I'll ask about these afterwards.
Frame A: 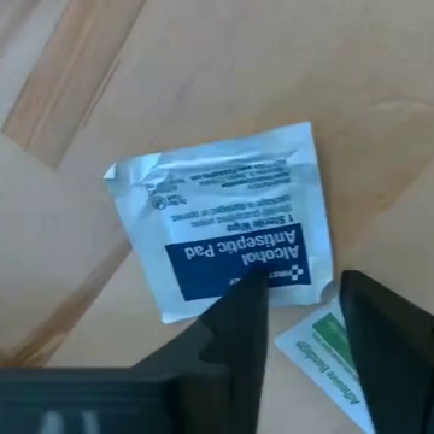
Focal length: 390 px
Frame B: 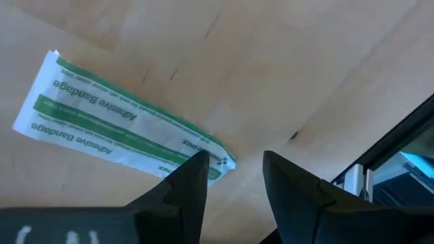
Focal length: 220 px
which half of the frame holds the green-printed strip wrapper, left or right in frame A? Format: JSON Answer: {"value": "right"}
